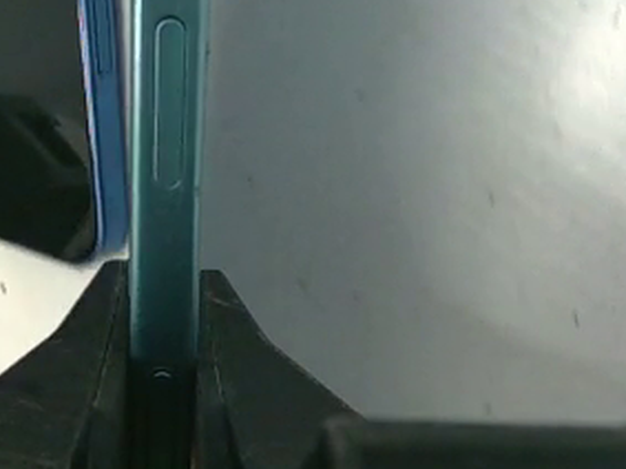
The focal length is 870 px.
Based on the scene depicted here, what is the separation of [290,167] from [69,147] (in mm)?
51

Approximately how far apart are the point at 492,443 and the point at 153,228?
0.213 feet

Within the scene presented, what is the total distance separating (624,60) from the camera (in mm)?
119

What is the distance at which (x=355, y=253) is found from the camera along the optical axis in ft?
0.498

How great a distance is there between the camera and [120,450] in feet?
0.284

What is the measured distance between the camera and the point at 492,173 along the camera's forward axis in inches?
5.28

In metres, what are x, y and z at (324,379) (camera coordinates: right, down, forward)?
(0.002, 0.026, 0.163)

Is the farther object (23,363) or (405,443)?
(23,363)

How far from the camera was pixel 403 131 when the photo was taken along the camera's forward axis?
14.0 centimetres

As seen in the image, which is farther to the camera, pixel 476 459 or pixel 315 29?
pixel 315 29

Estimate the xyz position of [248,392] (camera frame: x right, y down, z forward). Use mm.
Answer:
(-7, 16, 91)

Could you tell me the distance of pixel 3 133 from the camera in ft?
0.615

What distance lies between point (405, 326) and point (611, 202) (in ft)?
0.132

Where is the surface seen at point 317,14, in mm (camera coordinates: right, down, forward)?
(1, -36, 142)

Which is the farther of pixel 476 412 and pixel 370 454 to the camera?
pixel 476 412

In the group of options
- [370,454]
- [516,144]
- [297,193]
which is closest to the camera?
[370,454]

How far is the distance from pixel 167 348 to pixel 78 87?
0.275ft

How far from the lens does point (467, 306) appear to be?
14.3 cm

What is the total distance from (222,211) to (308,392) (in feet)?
0.252

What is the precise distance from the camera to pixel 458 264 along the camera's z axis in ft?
0.464

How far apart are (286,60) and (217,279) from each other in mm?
39

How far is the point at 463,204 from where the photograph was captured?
0.138m

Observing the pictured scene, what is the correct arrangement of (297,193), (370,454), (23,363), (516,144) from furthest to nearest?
1. (297,193)
2. (516,144)
3. (23,363)
4. (370,454)
